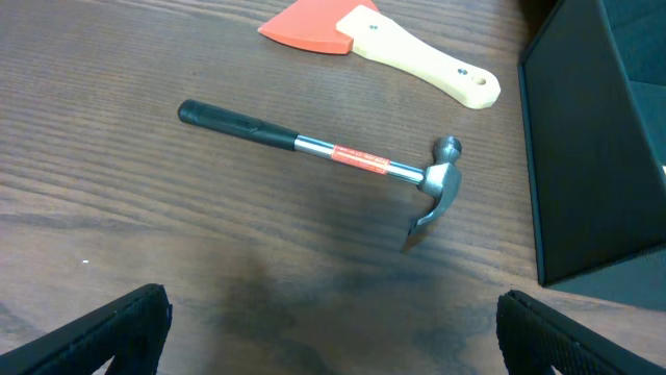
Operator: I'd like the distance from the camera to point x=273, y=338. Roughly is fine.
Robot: 0.17 m
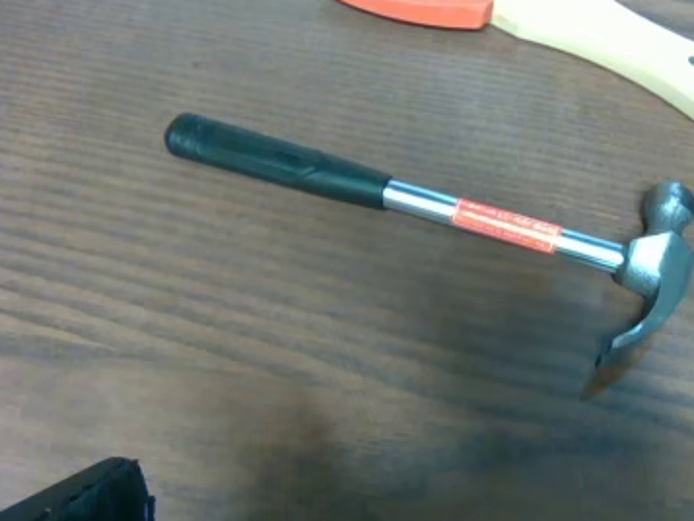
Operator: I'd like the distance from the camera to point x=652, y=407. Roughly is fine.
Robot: 0.17 m
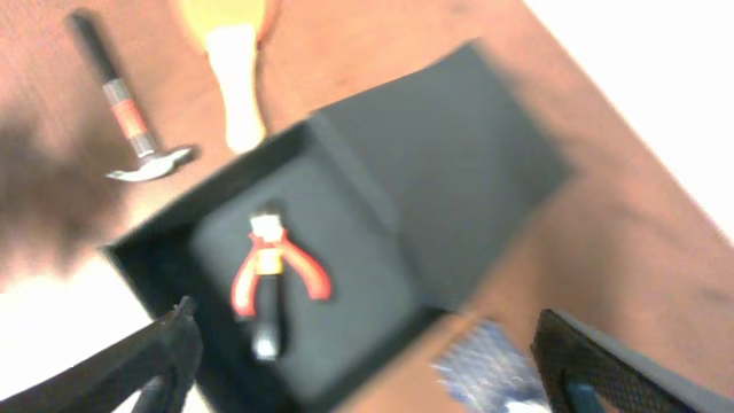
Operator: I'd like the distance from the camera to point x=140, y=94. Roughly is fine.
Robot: 0.36 m
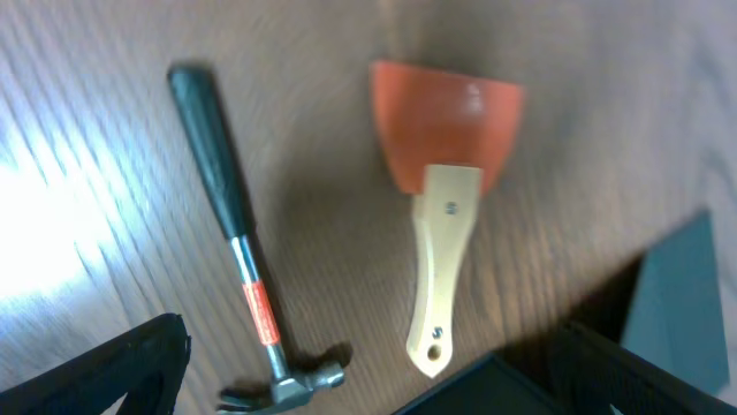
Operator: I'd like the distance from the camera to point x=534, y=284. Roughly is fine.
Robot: 0.27 m
